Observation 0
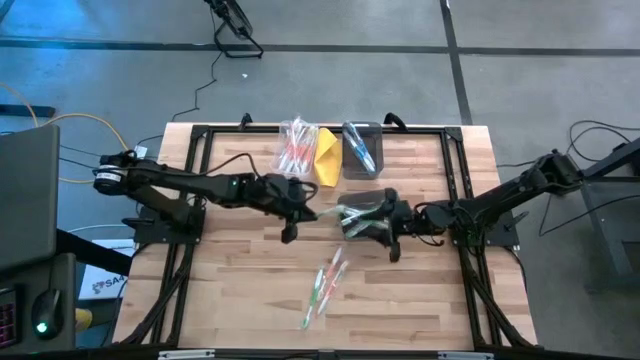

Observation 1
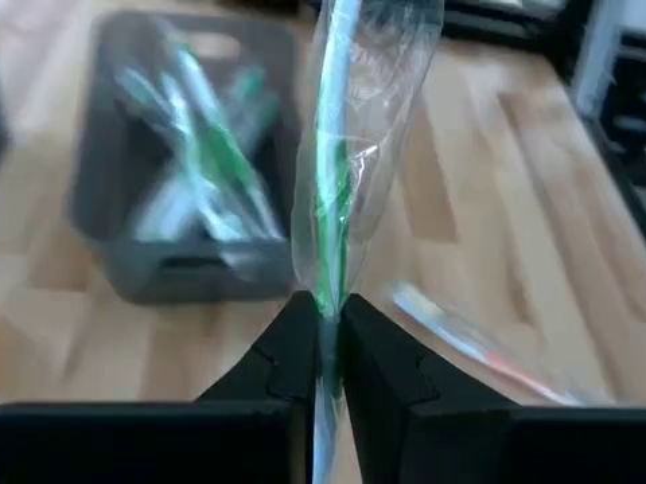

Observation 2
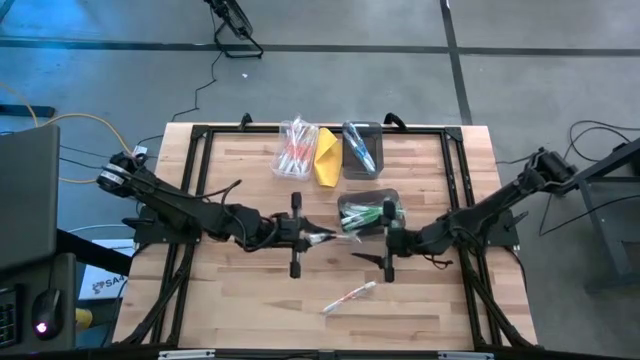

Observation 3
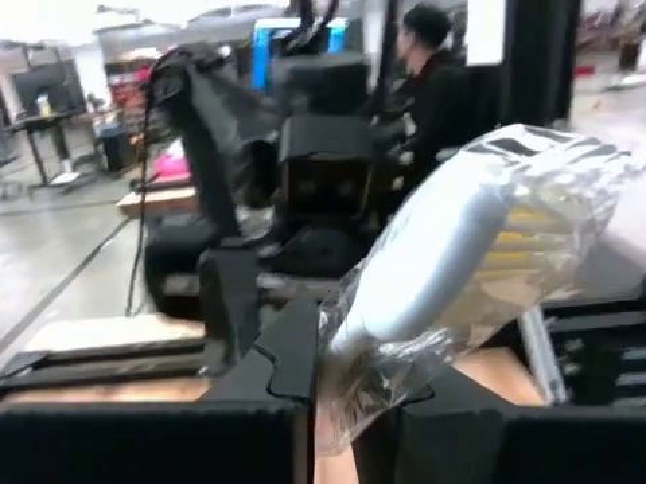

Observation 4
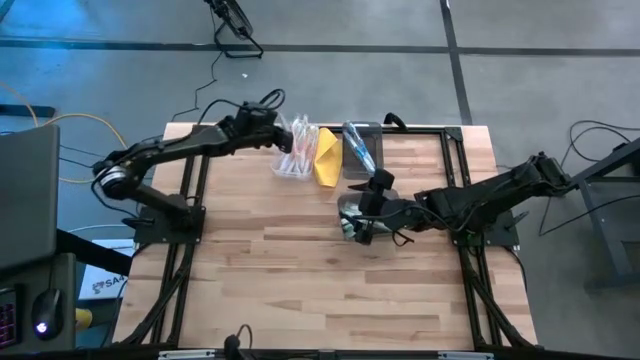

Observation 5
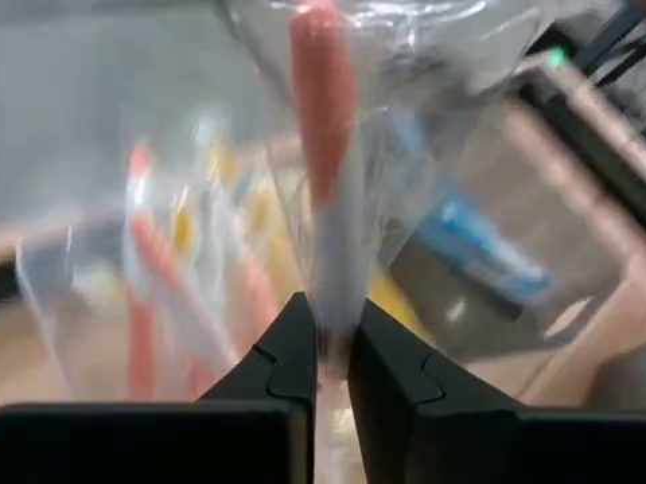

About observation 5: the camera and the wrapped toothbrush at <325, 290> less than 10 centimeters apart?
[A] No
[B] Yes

[B] Yes

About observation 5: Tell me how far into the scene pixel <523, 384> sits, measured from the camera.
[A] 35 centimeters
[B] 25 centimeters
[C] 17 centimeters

[A] 35 centimeters

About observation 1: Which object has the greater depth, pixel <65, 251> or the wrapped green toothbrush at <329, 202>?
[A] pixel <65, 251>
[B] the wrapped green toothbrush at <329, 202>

[A] pixel <65, 251>

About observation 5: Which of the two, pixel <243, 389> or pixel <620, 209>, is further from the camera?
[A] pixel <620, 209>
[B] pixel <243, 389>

[A] pixel <620, 209>

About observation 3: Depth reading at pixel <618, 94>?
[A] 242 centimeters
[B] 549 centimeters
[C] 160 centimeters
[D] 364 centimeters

[B] 549 centimeters

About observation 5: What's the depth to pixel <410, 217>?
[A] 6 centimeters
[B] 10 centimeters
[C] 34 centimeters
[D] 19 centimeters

[C] 34 centimeters

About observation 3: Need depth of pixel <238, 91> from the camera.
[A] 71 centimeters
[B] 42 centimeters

[B] 42 centimeters

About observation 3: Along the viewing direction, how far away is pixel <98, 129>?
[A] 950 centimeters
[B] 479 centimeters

[B] 479 centimeters

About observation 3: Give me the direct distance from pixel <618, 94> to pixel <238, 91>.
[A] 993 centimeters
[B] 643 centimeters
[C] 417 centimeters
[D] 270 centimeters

[B] 643 centimeters

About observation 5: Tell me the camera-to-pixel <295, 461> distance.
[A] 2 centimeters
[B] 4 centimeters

[B] 4 centimeters

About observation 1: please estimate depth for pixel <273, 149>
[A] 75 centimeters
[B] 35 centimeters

[B] 35 centimeters

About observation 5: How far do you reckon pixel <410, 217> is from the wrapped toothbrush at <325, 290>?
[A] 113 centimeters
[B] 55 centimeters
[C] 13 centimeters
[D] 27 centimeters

[D] 27 centimeters

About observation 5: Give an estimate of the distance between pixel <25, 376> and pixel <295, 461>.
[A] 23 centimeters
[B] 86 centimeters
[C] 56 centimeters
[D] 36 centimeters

[A] 23 centimeters

